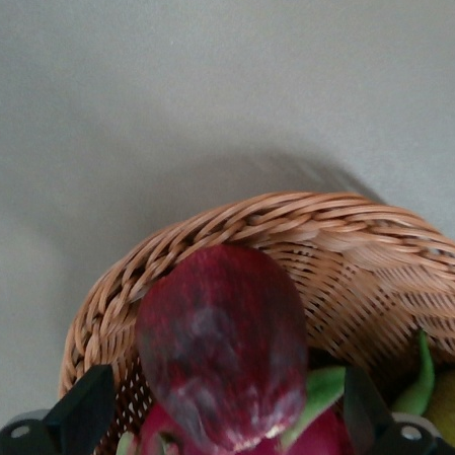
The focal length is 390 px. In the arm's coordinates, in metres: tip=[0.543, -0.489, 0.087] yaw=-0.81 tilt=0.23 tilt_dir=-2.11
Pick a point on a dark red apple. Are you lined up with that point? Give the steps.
Dark red apple: at (220, 363)
Spot straight below the gripper: (228, 388)
Error right in the image ≈ -0.002 m
Error up in the image ≈ 0.024 m
Image right, in the arm's axes = (cos(yaw), sin(yaw)) = (cos(-0.81), sin(-0.81)) = (0.689, -0.724)
Image up, in the arm's axes = (-sin(yaw), cos(yaw)) = (0.724, 0.689)
Move = error right × image right + error up × image up = -0.002 × (0.689, -0.724) + 0.024 × (0.724, 0.689) = (0.016, 0.018) m
Goal = tip + move = (0.543, -0.489) + (0.016, 0.018) = (0.559, -0.471) m
Length of the move = √(0.016² + 0.018²) = 0.024 m
Lined up (within 0.02 m)? 0.024 ≥ 0.02, so no
